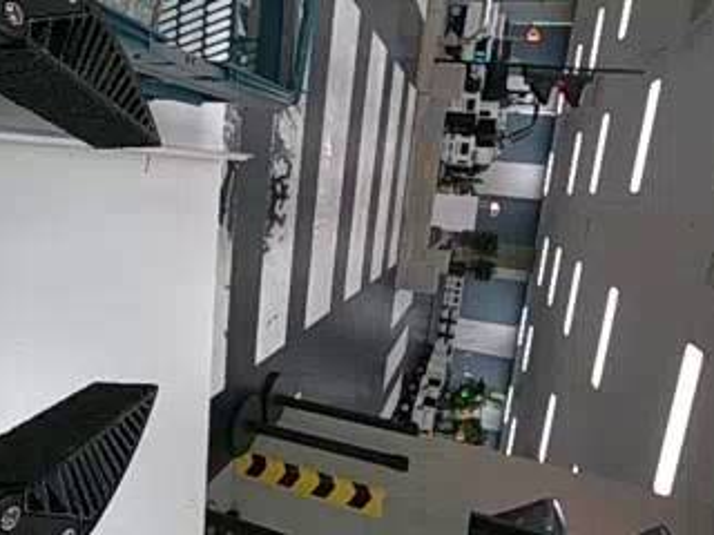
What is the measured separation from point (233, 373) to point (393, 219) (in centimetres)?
380.1

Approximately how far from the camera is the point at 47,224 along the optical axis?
364mm

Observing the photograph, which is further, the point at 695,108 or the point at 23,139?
the point at 695,108

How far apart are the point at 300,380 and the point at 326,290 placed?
27.65 inches

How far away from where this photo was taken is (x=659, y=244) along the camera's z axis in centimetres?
476.4

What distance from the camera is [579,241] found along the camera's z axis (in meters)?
8.321

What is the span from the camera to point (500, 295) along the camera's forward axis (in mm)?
12860

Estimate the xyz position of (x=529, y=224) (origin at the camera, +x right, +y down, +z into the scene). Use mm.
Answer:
(4385, -1113, 12598)

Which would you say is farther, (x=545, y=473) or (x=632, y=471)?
(x=632, y=471)

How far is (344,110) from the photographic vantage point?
341.6cm

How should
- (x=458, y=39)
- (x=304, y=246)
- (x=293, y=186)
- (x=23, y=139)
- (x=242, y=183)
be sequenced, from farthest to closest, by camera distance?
(x=458, y=39)
(x=304, y=246)
(x=293, y=186)
(x=242, y=183)
(x=23, y=139)

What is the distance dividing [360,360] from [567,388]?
403.9 cm

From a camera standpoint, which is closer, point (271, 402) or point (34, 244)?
point (34, 244)

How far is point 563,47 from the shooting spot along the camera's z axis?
11.698m

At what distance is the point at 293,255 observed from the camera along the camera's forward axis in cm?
289.8

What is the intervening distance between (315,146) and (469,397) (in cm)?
857.2

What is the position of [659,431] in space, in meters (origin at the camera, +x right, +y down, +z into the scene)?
(2.470, 1.347, 4.093)

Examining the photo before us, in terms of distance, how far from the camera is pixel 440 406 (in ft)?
33.917

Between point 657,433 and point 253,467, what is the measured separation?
134.91 inches

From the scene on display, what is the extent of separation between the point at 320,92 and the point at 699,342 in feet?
10.663

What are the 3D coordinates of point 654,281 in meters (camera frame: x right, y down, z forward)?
(2.819, 0.137, 4.739)

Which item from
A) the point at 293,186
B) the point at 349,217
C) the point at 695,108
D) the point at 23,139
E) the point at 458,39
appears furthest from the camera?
the point at 458,39

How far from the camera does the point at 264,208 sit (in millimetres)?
2423
